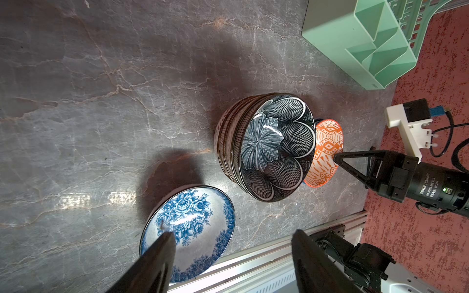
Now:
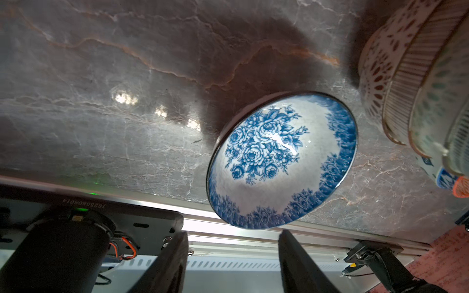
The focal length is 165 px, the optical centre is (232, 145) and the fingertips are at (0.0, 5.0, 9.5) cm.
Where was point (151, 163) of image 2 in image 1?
[106, 268]
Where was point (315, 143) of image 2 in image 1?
[215, 200]
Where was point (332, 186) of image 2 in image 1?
[232, 222]
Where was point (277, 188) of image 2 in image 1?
[206, 238]
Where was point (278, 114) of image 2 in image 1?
[184, 194]
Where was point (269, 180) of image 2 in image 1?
[199, 235]
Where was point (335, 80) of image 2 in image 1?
[213, 158]
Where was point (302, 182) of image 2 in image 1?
[219, 226]
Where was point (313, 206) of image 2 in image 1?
[228, 240]
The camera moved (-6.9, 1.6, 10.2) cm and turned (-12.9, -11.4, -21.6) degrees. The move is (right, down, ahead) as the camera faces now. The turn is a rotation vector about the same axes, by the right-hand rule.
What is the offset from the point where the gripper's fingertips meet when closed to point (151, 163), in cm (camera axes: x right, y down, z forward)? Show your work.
Same point in image 1: (106, 268)
Lens distortion: small, but non-square pixels can throw off triangulation
Estimated depth: about 15.6 cm
Right of the camera = (x - centre x) * depth / focal length = (151 - 232) * 15.6 / 165 = -7.7 cm
Down from the camera = (y - centre y) * depth / focal length = (163 - 145) * 15.6 / 165 = 1.7 cm
Offset = (right, down, depth) - fingertips = (-7.7, 1.7, 15.6) - (0.0, 5.0, 9.5) = (-7.7, -3.3, 6.1) cm
Between the fingers? no
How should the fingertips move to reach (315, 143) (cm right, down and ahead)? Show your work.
Same point in image 1: (215, 200)
Lens distortion: small
Corrected for the turn = (215, 200) rotated by (12.9, 11.4, 21.6) degrees = (236, 158)
Disparity in x = 236 - 315 = -79 px
Pixels from centre = 236 - 232 = 4 px
Depth = (focal length * move right - pixels from centre * move ahead) / disparity = (165 * (-6.9) - 4 * 10.2) / (-79) = (-1138.5 - 40.8) / (-79) = -1179.3 / (-79) = 14.9 cm
Right of the camera = (x - centre x) * depth / focal length = (315 - 232) * 14.9 / 165 = 7.5 cm
Down from the camera = (y - centre y) * depth / focal length = (143 - 145) * 14.9 / 165 = -0.2 cm
Offset = (right, down, depth) - fingertips = (7.5, -0.2, 14.9) - (0.0, 5.0, 9.5) = (7.5, -5.2, 5.4) cm
Between the fingers? no
